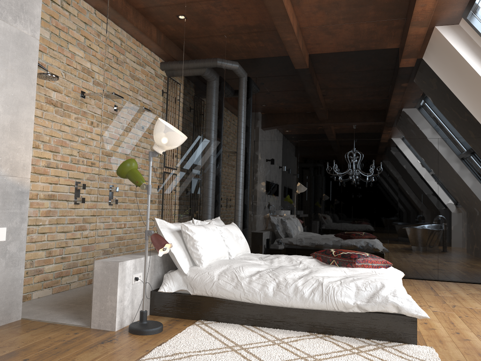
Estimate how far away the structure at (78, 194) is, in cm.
449.8
